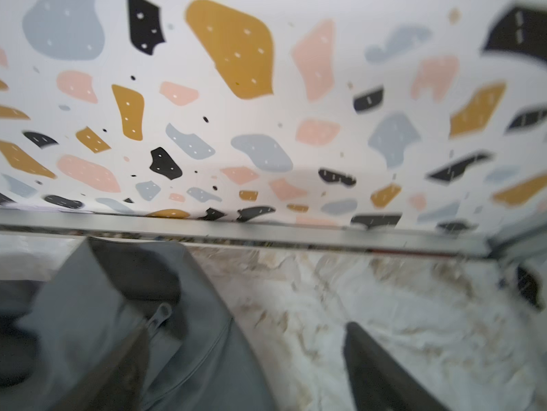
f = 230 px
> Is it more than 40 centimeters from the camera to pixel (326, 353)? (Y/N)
N
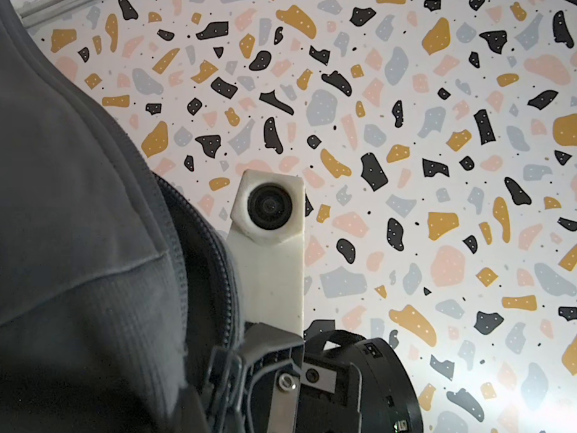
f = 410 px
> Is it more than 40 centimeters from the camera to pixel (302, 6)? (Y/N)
Y
